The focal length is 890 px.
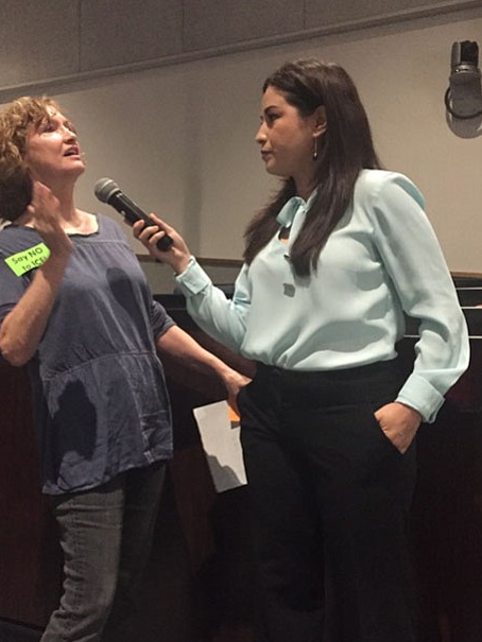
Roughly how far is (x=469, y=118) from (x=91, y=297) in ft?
9.93

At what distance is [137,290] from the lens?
1637mm

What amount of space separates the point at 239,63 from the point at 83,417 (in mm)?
3567

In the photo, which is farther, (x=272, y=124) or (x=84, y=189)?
(x=84, y=189)

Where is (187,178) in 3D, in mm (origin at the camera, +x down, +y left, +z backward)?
(-791, 299, -4943)

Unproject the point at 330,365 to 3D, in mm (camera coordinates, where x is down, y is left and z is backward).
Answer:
(69, -138, -1379)

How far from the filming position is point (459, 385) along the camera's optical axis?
64.1 inches

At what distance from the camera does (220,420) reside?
1739 mm

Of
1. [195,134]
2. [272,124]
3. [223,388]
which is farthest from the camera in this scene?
[195,134]

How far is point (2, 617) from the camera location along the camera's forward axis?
89.6 inches

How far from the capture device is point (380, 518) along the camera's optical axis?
1.39m

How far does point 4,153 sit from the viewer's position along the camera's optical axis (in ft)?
5.16

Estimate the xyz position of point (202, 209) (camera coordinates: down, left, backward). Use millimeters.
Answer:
(-613, 214, -4889)

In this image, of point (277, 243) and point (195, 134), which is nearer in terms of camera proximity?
point (277, 243)

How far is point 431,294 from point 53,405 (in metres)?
0.66

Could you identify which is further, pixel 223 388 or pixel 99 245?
pixel 223 388

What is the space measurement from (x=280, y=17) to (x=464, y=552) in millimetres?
3576

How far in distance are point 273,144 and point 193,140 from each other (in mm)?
3531

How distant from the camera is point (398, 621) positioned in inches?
55.5

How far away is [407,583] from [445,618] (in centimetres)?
30

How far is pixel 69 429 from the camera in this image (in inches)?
59.8

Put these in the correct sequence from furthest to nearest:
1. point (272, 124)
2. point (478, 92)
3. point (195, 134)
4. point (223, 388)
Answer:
1. point (195, 134)
2. point (478, 92)
3. point (223, 388)
4. point (272, 124)

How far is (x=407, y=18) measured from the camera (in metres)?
4.27
